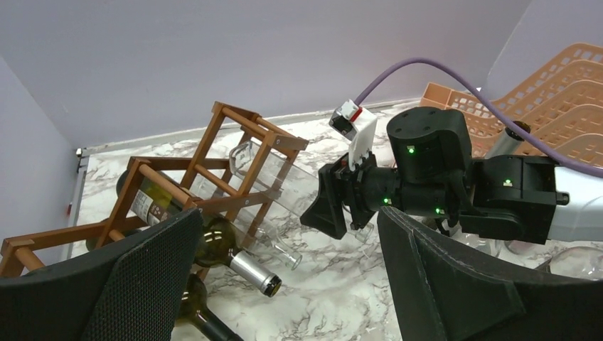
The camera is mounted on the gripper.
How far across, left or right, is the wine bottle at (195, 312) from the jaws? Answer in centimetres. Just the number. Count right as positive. -14.4
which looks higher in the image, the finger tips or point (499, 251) the finger tips
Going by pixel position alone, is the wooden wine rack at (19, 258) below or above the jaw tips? below
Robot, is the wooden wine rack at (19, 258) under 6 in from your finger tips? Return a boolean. false
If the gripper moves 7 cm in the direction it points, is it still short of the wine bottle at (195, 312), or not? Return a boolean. false
